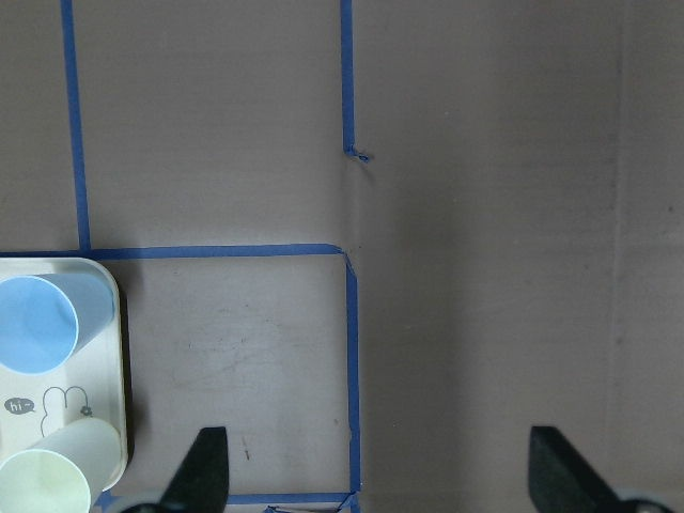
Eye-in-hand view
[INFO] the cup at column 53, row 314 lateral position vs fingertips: left by 27.6 cm
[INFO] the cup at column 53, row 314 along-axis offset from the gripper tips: 28.2 cm
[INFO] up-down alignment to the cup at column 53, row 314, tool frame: down by 2.5 cm
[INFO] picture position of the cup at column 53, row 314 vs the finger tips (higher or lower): higher
